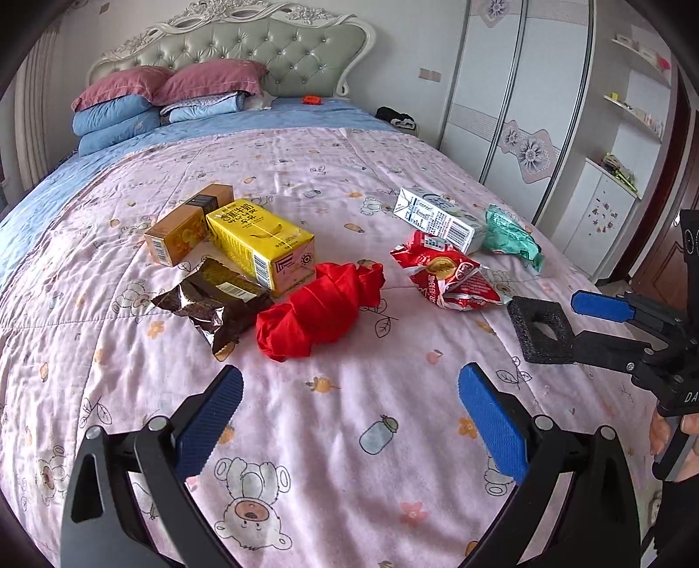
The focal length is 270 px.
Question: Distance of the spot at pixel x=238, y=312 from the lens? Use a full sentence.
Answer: The spot at pixel x=238, y=312 has a depth from the camera of 18.1 centimetres.

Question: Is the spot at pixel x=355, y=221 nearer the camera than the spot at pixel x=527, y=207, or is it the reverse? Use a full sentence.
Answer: Between the spot at pixel x=527, y=207 and the spot at pixel x=355, y=221, the nearer to the camera turns out to be the spot at pixel x=355, y=221.

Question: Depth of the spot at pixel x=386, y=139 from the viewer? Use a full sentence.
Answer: Looking through the camera, the spot at pixel x=386, y=139 is about 67.5 centimetres away.

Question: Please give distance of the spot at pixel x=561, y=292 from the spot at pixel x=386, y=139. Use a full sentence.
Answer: Measured in 3D, the distance from the spot at pixel x=561, y=292 to the spot at pixel x=386, y=139 is 61.7 centimetres.

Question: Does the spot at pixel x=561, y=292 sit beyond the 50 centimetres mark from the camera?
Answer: no

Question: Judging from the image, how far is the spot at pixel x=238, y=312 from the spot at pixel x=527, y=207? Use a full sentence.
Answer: The distance of the spot at pixel x=238, y=312 from the spot at pixel x=527, y=207 is about 173.3 centimetres.

